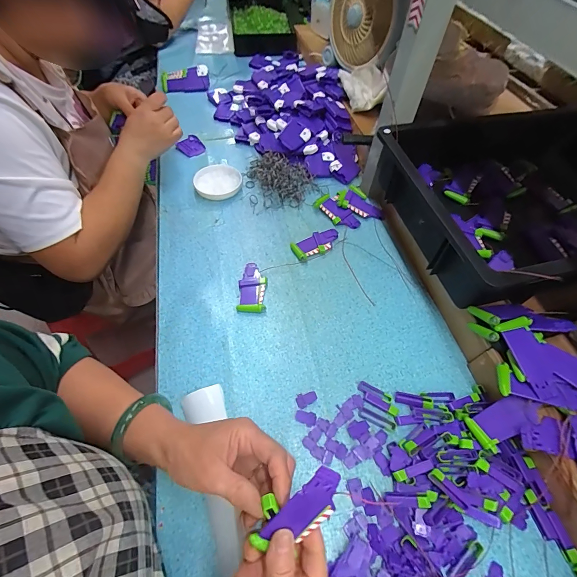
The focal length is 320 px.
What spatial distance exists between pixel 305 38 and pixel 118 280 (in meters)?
0.848

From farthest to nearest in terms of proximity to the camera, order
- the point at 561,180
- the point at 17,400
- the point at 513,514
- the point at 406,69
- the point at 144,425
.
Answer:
1. the point at 561,180
2. the point at 406,69
3. the point at 513,514
4. the point at 144,425
5. the point at 17,400

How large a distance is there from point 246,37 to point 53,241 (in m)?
0.896

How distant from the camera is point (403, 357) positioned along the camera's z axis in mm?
458

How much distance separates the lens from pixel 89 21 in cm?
50.5

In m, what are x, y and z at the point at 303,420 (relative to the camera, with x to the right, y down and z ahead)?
(0.019, 0.166, 0.405)

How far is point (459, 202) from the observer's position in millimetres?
539

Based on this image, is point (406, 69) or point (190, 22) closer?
point (406, 69)

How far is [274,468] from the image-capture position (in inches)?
10.44

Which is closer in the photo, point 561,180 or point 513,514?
point 513,514

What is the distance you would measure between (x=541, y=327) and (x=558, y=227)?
8.94 inches

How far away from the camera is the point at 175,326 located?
0.473 m

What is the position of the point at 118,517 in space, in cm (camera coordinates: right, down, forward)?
(-12.5, 16.8, 23.6)

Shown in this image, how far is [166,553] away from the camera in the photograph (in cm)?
32.8

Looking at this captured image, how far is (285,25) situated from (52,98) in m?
0.808

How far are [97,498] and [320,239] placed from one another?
45.6 cm

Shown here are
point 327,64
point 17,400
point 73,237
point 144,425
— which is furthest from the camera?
point 327,64

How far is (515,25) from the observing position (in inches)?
14.09

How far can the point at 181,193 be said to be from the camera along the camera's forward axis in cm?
63.9

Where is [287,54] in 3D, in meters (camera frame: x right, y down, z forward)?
(-0.004, -0.714, 0.989)

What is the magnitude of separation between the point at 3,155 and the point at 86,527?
0.479 metres

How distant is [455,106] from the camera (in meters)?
0.618

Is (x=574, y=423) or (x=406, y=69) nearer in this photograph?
(x=574, y=423)
